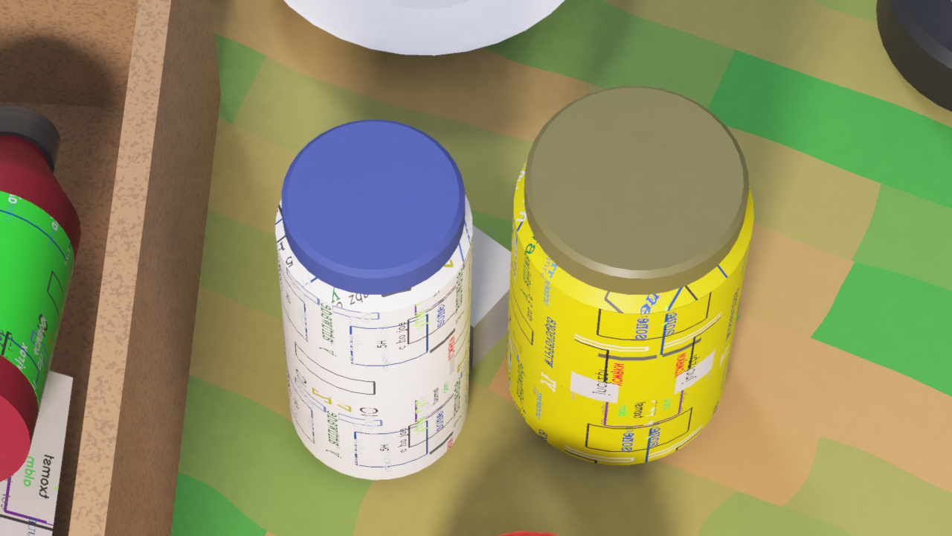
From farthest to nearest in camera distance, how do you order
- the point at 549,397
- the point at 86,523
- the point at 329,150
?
the point at 549,397, the point at 329,150, the point at 86,523

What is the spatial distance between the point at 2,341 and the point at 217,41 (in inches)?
9.59

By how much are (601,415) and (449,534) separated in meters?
0.074

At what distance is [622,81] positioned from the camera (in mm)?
1234

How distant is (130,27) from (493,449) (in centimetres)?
20.4

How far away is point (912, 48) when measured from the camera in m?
1.213

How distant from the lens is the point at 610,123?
1059 mm

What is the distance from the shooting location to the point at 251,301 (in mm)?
1185

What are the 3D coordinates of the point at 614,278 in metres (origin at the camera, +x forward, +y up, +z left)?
(1.034, -0.003, -0.045)

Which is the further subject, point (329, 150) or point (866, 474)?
point (866, 474)

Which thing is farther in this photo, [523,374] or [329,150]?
[523,374]

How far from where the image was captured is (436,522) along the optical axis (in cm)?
114.2

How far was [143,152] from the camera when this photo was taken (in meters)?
1.017

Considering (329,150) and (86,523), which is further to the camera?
(329,150)

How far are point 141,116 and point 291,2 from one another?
0.213 meters

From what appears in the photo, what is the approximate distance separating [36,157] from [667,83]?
26.4 centimetres

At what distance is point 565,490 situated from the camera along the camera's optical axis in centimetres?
114.9

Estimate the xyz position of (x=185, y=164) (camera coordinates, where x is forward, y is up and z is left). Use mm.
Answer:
(1118, 36, 102)

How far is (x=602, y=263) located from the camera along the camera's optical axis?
1.033 m

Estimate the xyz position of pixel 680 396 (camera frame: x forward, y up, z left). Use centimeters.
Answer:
(111.1, -4.5, -7.1)

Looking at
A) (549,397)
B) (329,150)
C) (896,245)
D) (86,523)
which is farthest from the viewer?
(896,245)

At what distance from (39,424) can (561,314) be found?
183 millimetres

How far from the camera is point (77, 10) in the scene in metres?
1.164
